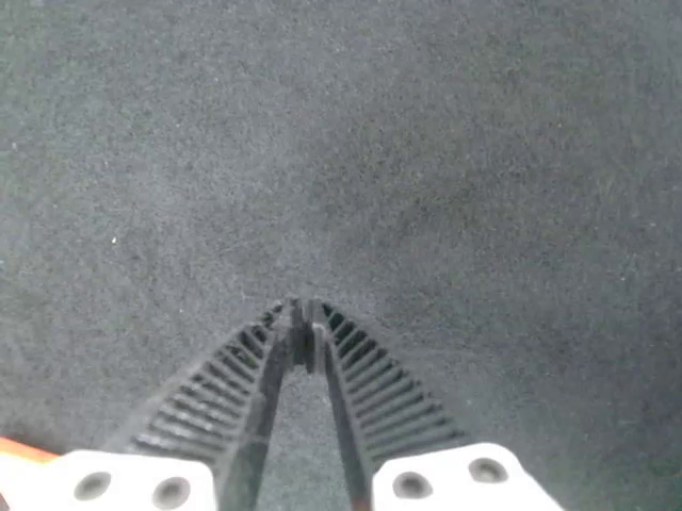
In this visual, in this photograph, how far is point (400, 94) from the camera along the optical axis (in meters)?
0.148

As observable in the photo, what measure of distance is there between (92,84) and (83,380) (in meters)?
0.099

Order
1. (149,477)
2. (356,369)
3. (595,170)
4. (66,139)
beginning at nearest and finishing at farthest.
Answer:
(149,477) → (356,369) → (595,170) → (66,139)

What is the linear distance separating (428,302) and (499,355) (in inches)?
1.02

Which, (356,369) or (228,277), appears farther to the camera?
(228,277)

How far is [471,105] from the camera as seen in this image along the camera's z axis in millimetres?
145

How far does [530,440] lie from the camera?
0.479 feet

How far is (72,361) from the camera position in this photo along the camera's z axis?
0.164 meters

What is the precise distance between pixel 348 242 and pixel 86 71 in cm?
10.4

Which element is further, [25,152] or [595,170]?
[25,152]

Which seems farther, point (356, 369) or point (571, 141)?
point (571, 141)

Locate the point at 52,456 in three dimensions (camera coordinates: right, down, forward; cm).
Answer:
(-9.6, 7.1, 16.5)

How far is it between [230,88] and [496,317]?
10.9 centimetres

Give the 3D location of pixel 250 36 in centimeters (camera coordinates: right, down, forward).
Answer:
(-2.6, -6.7, 15.3)

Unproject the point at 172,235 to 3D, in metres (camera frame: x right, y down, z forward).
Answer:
(-0.053, -0.004, 0.158)

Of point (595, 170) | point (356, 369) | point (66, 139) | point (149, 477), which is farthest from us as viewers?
point (66, 139)

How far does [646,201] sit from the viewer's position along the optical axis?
0.460 feet

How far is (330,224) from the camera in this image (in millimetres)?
151

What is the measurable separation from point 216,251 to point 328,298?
3.9cm

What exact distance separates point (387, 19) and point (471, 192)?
0.058 meters

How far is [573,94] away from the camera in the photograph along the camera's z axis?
142 millimetres

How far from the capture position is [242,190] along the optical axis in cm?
15.4

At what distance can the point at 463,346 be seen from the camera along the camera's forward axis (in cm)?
14.7
